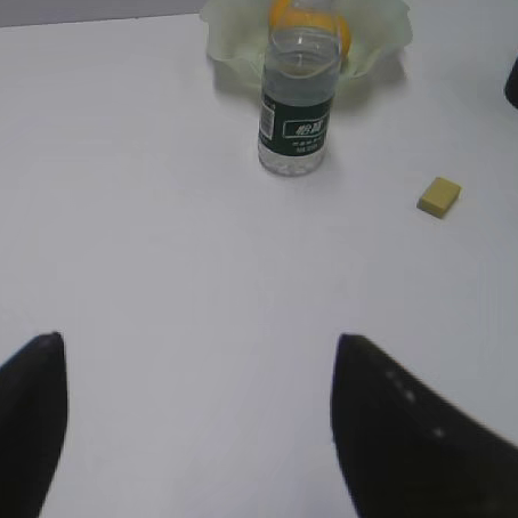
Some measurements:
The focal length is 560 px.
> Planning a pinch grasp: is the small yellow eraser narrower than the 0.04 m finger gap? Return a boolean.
True
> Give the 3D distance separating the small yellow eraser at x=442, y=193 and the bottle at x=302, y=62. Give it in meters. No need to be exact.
0.16
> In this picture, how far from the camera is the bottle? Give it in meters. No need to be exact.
0.42
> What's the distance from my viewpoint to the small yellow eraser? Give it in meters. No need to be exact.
0.46
